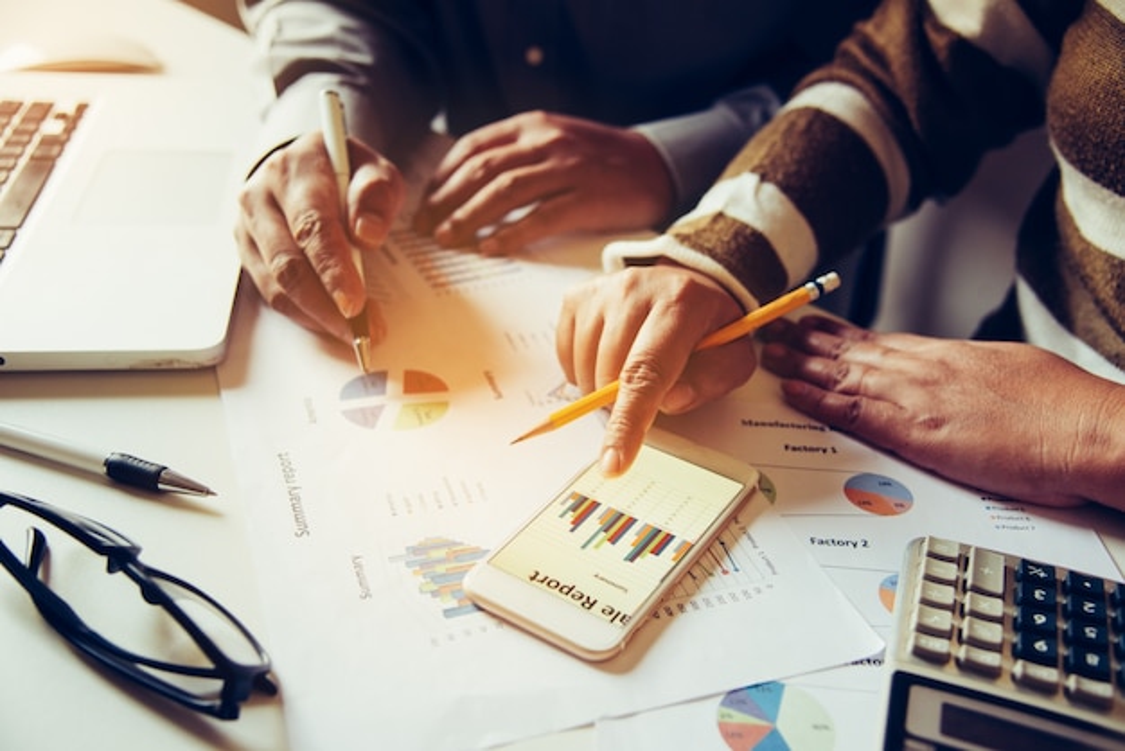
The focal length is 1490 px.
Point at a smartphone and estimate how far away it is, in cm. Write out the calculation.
Pixel: (611, 545)
Opposite edges: (504, 617), (741, 462)
Apparent size = sqrt((741 - 504)**2 + (617 - 462)**2) = 283 px
True size ~ 11.4 cm
Depth = focal length * true size / apparent size = 1490 * 11.4 / 283 = 60.0 cm
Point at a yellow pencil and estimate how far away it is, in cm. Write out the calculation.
Pixel: (703, 344)
Opposite edges: (513, 441), (836, 275)
Apparent size = sqrt((836 - 513)**2 + (441 - 275)**2) = 363 px
True size ~ 16.6 cm
Depth = focal length * true size / apparent size = 1490 * 16.6 / 363 = 68.1 cm
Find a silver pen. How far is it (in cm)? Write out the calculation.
Pixel: (342, 182)
Opposite edges: (327, 88), (367, 372)
Apparent size = sqrt((367 - 327)**2 + (372 - 88)**2) = 287 px
True size ~ 14.8 cm
Depth = focal length * true size / apparent size = 1490 * 14.8 / 287 = 76.8 cm
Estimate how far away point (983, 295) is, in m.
1.007
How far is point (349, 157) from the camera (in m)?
0.786
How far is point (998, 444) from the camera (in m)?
0.637
